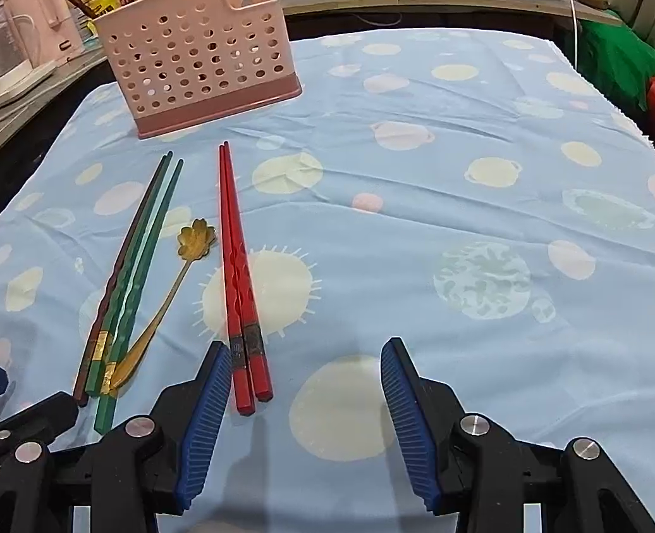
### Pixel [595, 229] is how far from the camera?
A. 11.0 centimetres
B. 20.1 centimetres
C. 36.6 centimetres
B

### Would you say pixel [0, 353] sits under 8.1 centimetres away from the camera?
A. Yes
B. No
B

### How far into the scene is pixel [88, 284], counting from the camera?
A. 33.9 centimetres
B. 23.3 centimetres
B

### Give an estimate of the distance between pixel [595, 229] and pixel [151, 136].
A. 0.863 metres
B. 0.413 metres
B

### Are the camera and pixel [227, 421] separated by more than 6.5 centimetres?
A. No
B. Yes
B

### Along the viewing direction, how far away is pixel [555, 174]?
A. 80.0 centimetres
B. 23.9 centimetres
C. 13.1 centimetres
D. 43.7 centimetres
B

